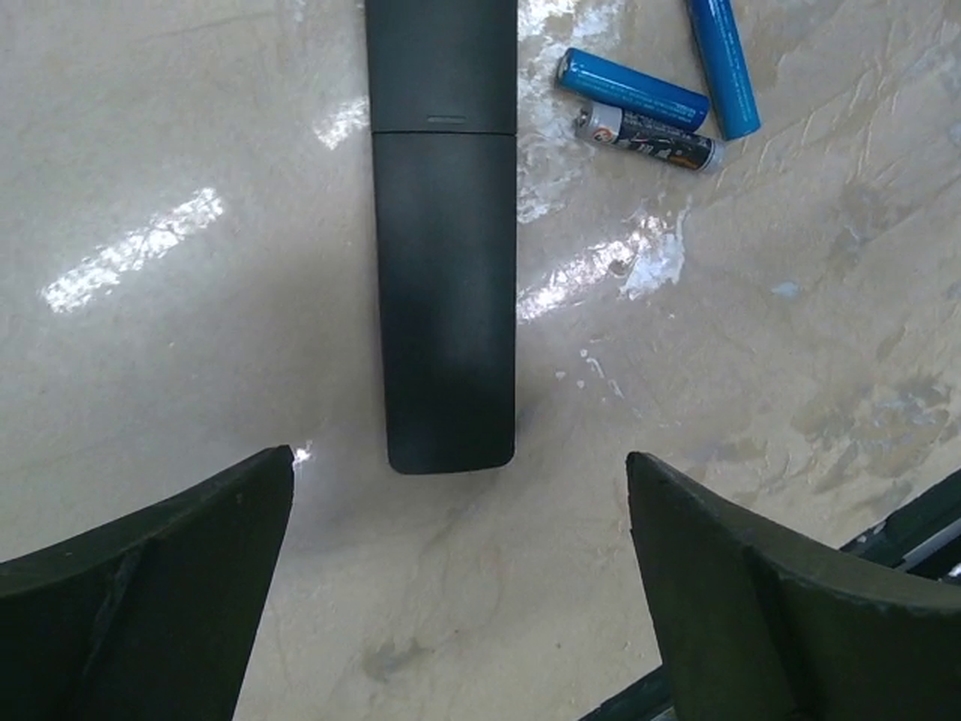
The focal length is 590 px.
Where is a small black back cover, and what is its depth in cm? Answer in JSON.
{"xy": [442, 56], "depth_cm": 14.3}
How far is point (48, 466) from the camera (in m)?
0.163
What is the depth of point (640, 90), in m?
0.158
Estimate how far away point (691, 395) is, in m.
0.196
